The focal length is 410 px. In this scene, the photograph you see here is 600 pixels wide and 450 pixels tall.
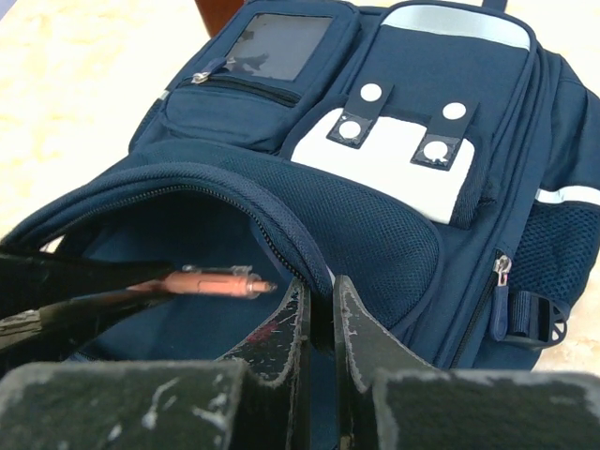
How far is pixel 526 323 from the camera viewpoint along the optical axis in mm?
219

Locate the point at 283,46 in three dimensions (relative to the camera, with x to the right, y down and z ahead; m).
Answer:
(-0.013, -0.145, 0.332)

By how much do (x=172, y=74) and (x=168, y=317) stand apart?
0.357 metres

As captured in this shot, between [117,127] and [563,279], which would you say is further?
[117,127]

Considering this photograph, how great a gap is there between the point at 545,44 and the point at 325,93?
0.788ft

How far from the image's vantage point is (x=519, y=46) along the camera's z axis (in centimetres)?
27.1

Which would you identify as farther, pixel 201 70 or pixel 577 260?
pixel 201 70

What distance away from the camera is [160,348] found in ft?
0.817

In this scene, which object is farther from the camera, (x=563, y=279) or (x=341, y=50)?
(x=341, y=50)

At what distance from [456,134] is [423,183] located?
4.2 cm

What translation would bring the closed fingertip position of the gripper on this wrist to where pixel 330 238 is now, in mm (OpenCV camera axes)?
(7, -14, 73)

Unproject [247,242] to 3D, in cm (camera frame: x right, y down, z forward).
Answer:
(-3.0, 1.0, 24.0)

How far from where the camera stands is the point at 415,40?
29.8 cm

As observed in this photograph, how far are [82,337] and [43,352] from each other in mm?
17

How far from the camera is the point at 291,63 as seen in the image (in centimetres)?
31.8

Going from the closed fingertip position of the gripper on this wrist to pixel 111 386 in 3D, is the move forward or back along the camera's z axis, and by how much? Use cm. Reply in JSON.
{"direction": "back", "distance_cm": 11.4}

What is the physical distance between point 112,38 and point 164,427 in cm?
65.5

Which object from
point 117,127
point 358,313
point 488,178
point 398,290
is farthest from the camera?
point 117,127

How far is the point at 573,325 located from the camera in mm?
267

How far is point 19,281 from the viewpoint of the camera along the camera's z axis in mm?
153

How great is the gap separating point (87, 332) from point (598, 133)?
1.045ft

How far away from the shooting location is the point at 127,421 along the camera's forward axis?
3.2 centimetres

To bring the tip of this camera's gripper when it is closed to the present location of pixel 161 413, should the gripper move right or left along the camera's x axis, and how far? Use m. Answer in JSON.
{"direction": "left", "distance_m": 0.021}

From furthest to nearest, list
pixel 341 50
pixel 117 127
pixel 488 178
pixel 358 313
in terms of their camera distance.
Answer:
pixel 117 127 → pixel 341 50 → pixel 488 178 → pixel 358 313

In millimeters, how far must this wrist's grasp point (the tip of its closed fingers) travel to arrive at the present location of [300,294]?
31

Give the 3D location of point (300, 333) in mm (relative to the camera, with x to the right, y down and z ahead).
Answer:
(0, 25, 93)

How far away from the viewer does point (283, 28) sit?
13.62 inches
